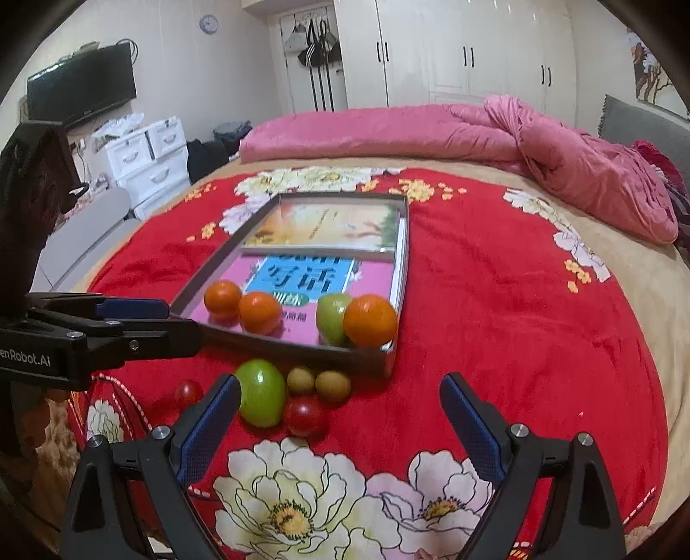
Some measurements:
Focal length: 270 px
**Question:** Distance between the spot at (260, 97) and the spot at (211, 263) please
Give it in centimetres.
**Answer:** 304.7 centimeters.

**Question:** Please tell me the depth of the spot at (459, 123) as seen from the camera. Give it in centimetres.
**Answer:** 61.4 centimeters.

**Question:** what is distance of the spot at (211, 263) to the camera
Give it in centimetres.
**Answer:** 29.2 centimeters.

**Question:** From where this photo was taken, how far away is the spot at (299, 131) (centimetres)?
**Answer:** 72.5 centimeters.

**Question:** Guess how far the spot at (547, 245) is from the lens. Give it in centimetres.
**Answer:** 28.1 centimeters.

**Question:** By how much does the camera's distance to the spot at (260, 97) exceed its distance to the spot at (464, 301) (centimetres)?
**Answer:** 196.7 centimeters.

**Question:** From where this photo was taken, how far away is the spot at (488, 474) (centimetres)?
**Answer:** 6.0 centimeters.

**Question:** What's the length of the vector from the spot at (299, 131) to the spot at (547, 245) (centimetres)?
**Answer:** 77.8 centimeters.

